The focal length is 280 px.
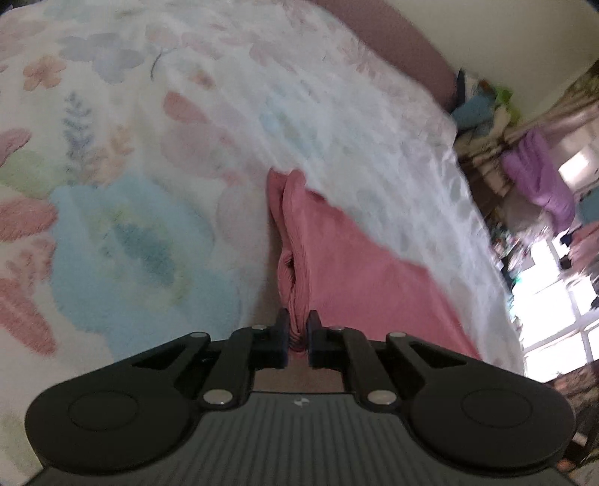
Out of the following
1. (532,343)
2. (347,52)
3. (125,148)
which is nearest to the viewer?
(125,148)

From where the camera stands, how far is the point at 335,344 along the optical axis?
3.99 inches

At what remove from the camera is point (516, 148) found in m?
1.44

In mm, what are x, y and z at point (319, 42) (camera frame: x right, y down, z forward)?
(97, -1046, 1136)

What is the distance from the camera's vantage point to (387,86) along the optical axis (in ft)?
4.38

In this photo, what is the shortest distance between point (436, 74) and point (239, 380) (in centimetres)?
222.1

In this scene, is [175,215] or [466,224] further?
[466,224]

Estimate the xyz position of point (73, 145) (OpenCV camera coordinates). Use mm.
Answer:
(-231, -106, 201)

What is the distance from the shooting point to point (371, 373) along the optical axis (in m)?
0.07

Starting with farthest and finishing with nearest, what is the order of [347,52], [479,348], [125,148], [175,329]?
[347,52] → [479,348] → [125,148] → [175,329]

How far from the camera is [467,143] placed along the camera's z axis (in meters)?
1.74

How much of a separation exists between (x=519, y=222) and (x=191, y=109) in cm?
206.2

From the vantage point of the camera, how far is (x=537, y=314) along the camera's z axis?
222.2 cm

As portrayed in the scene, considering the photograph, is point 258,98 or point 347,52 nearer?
point 258,98

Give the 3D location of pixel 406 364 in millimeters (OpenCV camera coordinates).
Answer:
(32, 35, 77)

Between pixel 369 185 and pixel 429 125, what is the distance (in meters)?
1.20

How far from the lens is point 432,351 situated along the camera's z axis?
0.08 metres

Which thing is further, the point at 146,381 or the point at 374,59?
the point at 374,59

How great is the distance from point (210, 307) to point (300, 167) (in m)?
0.29

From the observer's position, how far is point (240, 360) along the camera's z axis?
0.08 m

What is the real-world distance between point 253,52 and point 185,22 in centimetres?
20.8

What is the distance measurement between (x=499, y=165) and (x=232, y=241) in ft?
6.63

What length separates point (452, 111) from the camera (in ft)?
5.55
